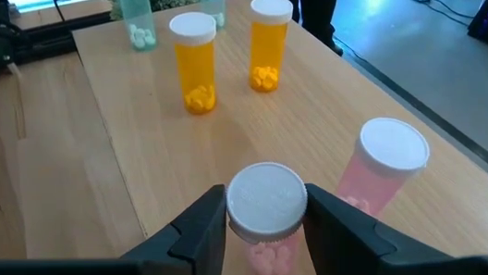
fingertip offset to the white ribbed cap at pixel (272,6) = right 0.9cm, up 7.0cm, forward 10.5cm
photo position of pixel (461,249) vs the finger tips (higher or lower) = lower
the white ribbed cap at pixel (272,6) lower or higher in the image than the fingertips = higher
